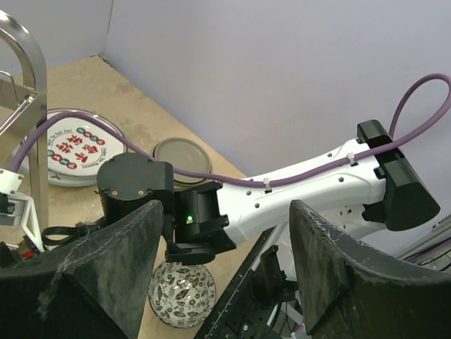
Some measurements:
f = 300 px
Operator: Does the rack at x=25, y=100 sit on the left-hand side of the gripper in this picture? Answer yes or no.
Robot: yes
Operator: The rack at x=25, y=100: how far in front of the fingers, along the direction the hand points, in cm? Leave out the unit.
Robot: 12.2
